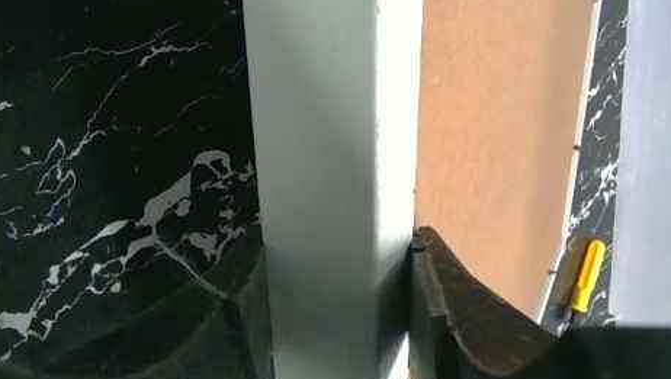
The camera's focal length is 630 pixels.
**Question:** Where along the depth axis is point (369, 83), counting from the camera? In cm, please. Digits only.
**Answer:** 10.8

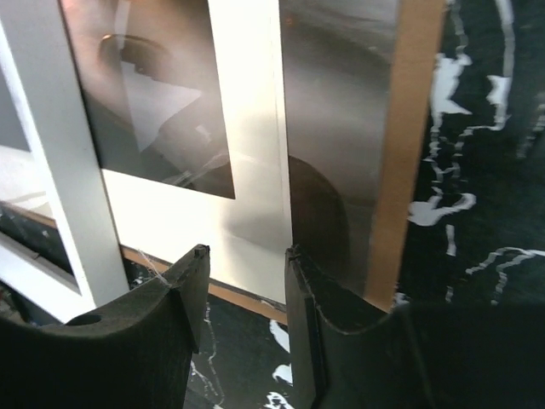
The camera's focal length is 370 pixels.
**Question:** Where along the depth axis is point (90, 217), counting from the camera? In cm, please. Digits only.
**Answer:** 20.0

